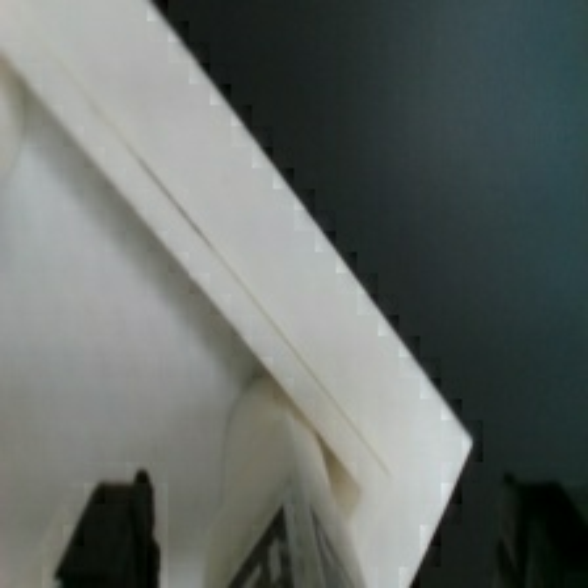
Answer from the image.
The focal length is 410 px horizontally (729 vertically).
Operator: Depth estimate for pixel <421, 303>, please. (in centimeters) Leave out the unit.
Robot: 15.6
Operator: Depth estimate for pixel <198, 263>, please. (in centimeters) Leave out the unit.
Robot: 11.3
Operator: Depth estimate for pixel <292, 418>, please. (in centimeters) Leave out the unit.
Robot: 12.3
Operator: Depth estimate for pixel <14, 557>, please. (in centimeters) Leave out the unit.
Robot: 14.2
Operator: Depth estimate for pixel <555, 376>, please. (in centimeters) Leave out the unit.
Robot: 17.0
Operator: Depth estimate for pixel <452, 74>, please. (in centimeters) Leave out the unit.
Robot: 14.7
